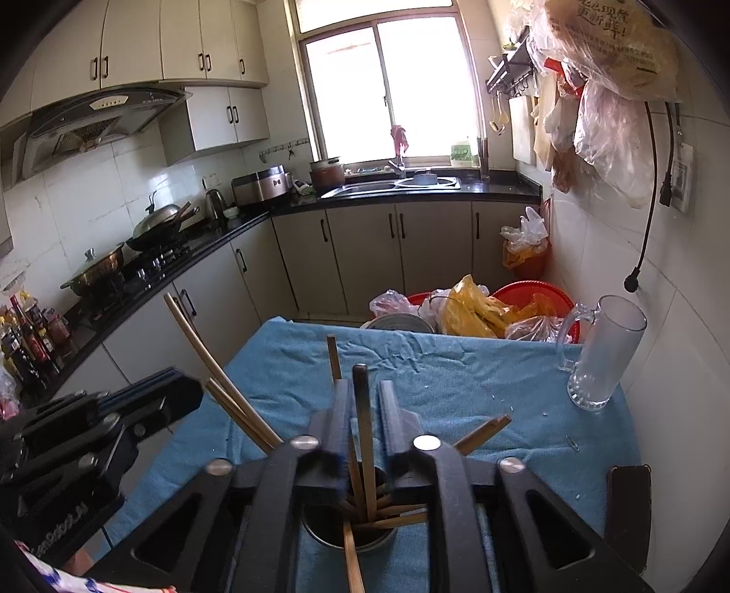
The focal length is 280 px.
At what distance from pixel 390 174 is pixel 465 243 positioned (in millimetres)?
742

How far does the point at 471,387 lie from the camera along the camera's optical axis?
1.242 feet

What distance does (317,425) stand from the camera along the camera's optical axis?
0.09m

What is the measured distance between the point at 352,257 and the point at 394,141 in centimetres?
75.0

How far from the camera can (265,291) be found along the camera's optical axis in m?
1.52

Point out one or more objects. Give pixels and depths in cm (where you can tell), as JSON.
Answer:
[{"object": "cup", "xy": [326, 524], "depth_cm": 18.7}, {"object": "dark chopstick", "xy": [365, 424]}]

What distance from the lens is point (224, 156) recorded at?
1657 millimetres

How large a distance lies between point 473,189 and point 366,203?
53.3 centimetres

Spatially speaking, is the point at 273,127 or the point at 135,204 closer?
the point at 135,204

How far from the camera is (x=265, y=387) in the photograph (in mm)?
438

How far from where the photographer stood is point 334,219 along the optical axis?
4.595 ft

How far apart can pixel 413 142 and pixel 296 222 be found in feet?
3.14

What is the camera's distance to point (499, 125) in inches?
45.45

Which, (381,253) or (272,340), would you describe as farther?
(381,253)

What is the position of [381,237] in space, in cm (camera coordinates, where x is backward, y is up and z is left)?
(-138.7, 39.4, -11.0)

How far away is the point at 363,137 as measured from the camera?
167.2 centimetres

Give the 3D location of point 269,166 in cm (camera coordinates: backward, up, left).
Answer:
(-184.3, 113.4, 69.0)

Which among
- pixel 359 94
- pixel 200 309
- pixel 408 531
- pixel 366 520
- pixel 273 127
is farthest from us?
pixel 273 127
